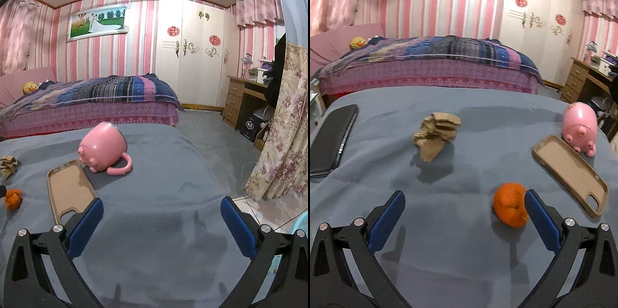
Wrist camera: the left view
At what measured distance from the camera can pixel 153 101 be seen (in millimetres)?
1051

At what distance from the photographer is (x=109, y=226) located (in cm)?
16.5

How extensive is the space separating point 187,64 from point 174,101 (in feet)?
5.150

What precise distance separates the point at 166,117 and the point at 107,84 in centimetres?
59.8

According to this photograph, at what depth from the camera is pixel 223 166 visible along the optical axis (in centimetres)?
110.7

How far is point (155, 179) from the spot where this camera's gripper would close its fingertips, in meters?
0.114

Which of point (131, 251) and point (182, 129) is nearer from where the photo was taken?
point (131, 251)

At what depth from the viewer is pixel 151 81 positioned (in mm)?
1252

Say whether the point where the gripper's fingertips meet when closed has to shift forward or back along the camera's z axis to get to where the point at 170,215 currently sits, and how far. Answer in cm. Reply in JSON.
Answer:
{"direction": "forward", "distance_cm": 5.3}

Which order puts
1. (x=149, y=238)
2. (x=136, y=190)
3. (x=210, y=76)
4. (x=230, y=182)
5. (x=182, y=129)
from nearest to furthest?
1. (x=149, y=238)
2. (x=136, y=190)
3. (x=230, y=182)
4. (x=182, y=129)
5. (x=210, y=76)

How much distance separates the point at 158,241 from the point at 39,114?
4.585ft

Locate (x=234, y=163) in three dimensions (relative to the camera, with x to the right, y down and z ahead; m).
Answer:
(0.708, 0.086, 1.145)

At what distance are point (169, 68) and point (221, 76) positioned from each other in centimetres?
98.7

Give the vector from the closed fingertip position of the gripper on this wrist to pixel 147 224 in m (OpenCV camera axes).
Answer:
(-0.017, 0.052, 0.041)

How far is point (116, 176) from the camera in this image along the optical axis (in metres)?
0.247

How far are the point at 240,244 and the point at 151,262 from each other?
106 millimetres

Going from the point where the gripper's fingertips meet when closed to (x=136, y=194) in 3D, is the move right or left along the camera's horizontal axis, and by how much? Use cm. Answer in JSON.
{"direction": "left", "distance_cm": 3.4}

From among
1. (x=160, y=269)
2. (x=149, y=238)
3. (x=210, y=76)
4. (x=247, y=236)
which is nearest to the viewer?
(x=247, y=236)

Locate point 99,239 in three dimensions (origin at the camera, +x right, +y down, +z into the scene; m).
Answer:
(-0.068, 0.104, 0.147)

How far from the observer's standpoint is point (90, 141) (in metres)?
0.230

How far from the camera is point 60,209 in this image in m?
0.174

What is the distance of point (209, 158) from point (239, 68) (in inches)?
85.99

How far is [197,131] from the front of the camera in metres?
1.692

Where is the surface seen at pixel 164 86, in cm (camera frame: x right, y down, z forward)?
(8.0, -55.8, 111.2)

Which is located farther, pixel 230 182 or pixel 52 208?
pixel 230 182

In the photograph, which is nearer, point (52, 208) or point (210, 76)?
point (52, 208)

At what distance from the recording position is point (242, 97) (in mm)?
1556
